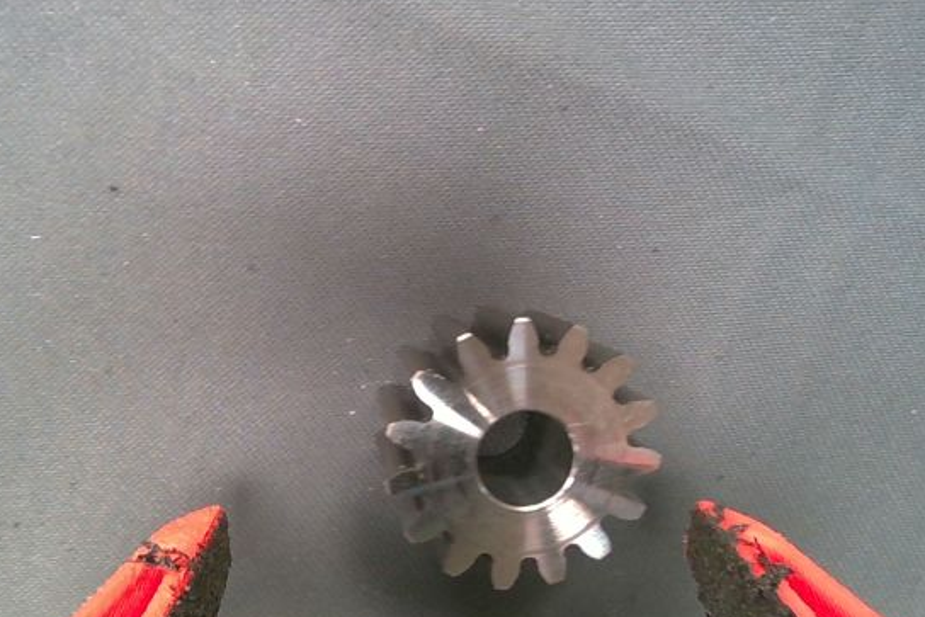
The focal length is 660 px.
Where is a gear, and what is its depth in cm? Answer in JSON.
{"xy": [522, 452], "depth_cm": 10.7}
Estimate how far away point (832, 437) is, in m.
0.121
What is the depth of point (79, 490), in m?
0.110
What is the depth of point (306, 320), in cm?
10.9
